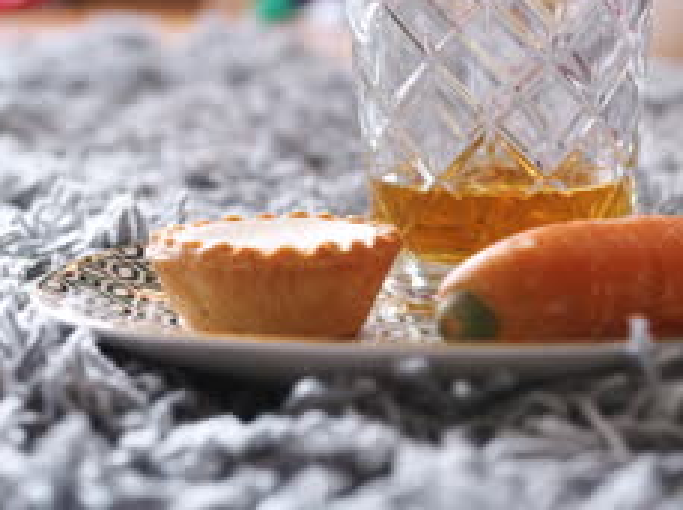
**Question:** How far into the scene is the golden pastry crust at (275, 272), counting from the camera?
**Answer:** 536 millimetres

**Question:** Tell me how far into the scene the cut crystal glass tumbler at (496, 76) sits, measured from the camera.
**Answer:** 588 millimetres

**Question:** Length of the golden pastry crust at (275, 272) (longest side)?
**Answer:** 56 millimetres

